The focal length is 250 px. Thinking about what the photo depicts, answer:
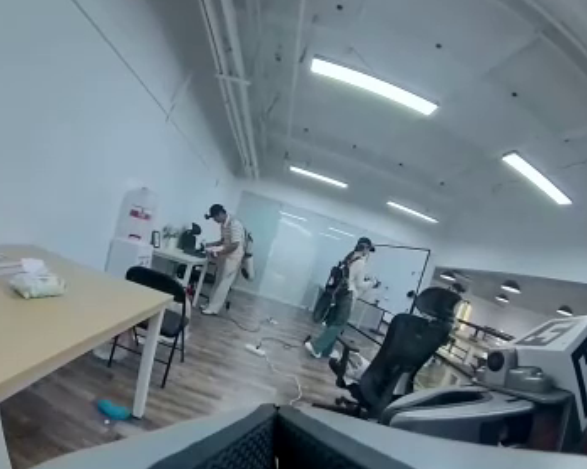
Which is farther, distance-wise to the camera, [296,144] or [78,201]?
[296,144]

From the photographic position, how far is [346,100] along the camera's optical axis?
4.063 m

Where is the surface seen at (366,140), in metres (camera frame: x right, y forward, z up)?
(1.492, 5.150, 1.930)

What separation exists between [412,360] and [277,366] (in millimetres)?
1464

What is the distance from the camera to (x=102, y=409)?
0.968 m

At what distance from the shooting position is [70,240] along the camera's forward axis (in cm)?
148.4

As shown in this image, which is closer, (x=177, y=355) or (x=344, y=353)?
(x=344, y=353)

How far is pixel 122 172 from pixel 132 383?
1.744 meters

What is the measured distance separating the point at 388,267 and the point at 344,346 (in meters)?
2.184

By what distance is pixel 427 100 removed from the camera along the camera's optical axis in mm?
2168

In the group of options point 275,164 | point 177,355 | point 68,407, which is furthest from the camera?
point 275,164

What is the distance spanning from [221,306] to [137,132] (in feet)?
8.606

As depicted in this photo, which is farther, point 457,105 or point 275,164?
point 275,164

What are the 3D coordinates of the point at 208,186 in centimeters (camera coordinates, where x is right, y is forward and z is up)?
(-153.9, 455.5, 90.9)

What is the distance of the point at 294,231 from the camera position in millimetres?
5453

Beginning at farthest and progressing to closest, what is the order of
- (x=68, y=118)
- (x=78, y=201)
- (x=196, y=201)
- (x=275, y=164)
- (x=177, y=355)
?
(x=275, y=164) > (x=196, y=201) > (x=177, y=355) > (x=78, y=201) > (x=68, y=118)

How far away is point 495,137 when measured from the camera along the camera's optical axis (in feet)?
10.857

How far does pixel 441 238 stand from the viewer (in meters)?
5.750

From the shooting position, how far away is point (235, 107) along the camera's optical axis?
10.603ft

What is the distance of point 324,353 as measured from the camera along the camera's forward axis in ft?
10.149

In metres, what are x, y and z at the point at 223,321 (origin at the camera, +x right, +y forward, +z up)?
(-0.978, 3.329, -1.202)

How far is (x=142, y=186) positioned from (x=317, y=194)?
3.840 meters

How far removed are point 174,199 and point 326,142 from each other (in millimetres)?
3673
